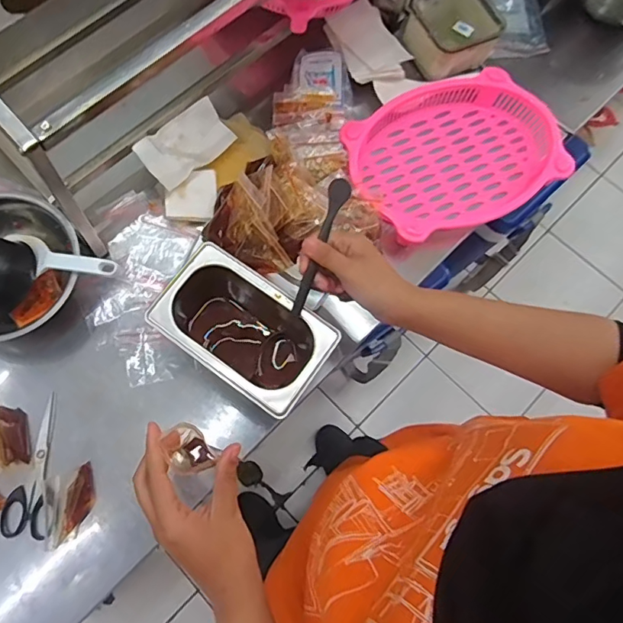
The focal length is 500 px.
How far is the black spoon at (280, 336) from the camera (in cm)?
50.5
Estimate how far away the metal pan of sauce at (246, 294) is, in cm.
55.0
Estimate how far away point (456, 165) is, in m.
0.636
